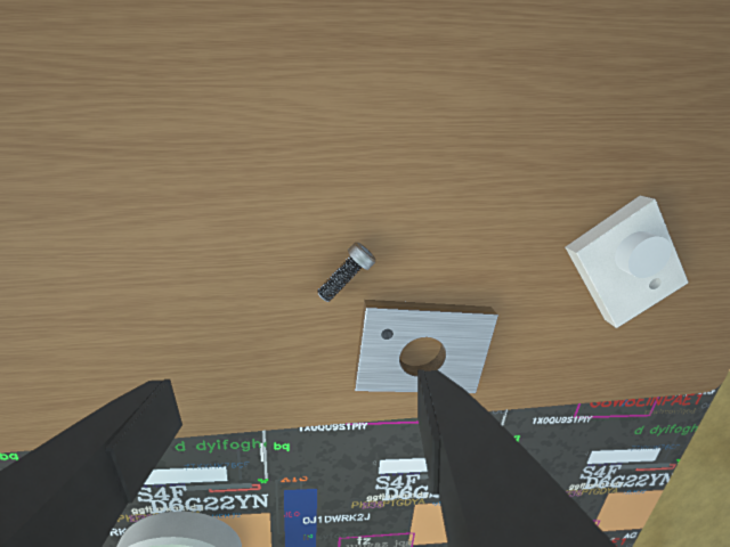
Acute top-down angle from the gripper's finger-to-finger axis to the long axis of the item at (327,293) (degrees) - 44°
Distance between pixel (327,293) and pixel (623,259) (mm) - 164 millimetres
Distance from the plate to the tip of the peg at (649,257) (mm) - 10 millimetres
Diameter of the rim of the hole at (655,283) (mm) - 8 millimetres
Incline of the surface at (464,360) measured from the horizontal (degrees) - 0°
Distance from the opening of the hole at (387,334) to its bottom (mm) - 7 millimetres
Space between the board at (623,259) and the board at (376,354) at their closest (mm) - 55 millimetres
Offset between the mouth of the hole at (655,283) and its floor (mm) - 4 millimetres
